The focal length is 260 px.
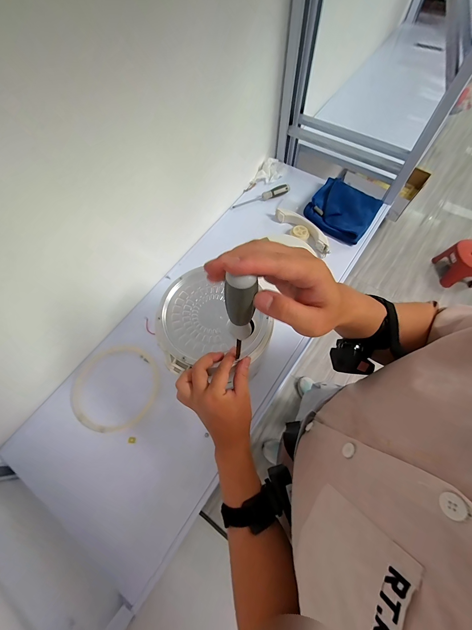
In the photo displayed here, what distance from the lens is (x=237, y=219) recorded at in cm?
81.5

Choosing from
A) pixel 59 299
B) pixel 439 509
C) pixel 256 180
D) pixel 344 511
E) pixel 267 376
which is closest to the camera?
pixel 439 509

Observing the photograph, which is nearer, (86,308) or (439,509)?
(439,509)

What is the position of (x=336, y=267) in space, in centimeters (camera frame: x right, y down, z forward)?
(30.0, -14.2, 78.1)

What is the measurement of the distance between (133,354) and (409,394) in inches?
21.51

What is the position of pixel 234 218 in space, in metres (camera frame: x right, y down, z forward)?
(-0.004, -0.301, 0.815)

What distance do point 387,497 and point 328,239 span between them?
64.9 cm

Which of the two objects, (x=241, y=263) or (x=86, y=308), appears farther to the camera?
(x=86, y=308)

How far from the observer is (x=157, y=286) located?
71.5 cm

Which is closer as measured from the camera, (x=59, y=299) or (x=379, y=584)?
(x=379, y=584)

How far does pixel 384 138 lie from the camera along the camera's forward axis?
5.633 feet

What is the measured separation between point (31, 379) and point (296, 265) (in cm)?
63.8

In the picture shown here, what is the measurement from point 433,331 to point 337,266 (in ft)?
1.529

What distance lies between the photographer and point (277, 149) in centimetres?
88.0

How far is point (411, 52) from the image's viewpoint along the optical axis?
132.0 centimetres

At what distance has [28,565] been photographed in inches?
16.05

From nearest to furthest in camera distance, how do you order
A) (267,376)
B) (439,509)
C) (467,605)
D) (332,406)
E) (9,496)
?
(467,605)
(439,509)
(332,406)
(9,496)
(267,376)

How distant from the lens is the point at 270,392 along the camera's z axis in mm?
1461

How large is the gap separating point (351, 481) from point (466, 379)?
13.9 centimetres

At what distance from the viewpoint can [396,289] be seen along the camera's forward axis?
76.06 inches

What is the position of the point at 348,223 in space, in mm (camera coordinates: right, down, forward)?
(319, -261, 746)

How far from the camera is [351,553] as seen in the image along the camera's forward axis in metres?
0.208

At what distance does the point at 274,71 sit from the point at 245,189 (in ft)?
0.983
